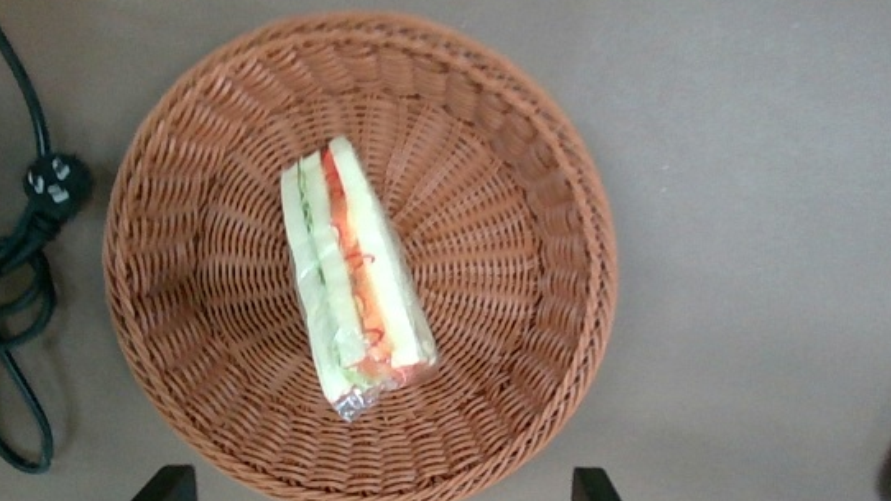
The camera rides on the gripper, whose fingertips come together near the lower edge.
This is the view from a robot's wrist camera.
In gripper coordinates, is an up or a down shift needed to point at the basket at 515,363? down
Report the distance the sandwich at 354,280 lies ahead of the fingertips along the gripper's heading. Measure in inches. 6.1
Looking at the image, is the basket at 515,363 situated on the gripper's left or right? right
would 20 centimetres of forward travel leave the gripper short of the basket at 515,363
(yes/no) yes
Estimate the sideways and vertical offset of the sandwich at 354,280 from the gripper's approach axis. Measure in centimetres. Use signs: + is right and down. (-2.7, -2.4)
